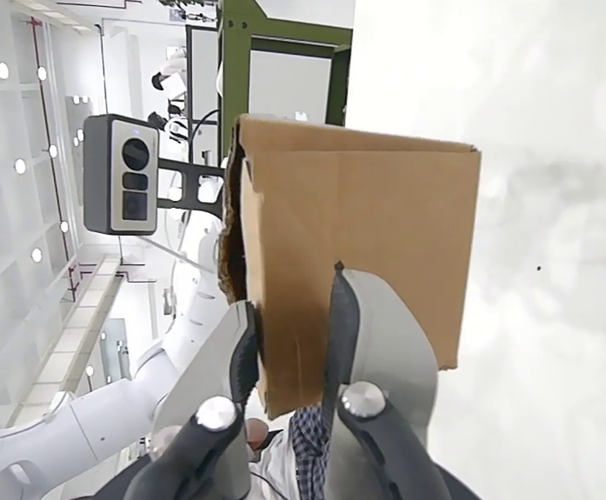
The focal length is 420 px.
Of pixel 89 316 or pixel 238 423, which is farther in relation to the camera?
pixel 89 316

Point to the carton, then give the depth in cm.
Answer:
(362, 230), 13.4 cm

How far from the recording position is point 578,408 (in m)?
0.237

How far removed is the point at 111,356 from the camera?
606.0 cm

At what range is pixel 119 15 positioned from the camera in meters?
6.072

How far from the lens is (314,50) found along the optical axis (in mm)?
941

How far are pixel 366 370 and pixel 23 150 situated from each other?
7.109m

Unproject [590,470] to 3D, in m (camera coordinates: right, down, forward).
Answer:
(0.176, 0.133, 0.226)

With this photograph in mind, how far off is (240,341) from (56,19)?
769.0 centimetres

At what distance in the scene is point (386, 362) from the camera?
98 millimetres

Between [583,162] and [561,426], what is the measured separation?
0.168m

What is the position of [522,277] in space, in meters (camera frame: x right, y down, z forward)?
(0.158, 0.019, 0.292)

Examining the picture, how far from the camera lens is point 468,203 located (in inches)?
5.82

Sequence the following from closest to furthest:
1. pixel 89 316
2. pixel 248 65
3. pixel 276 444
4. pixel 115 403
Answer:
pixel 115 403 < pixel 248 65 < pixel 276 444 < pixel 89 316

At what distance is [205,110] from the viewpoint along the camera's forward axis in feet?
5.073

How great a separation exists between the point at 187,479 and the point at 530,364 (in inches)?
11.01

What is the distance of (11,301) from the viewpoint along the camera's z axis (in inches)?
209.63

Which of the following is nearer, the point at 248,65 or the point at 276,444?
the point at 248,65
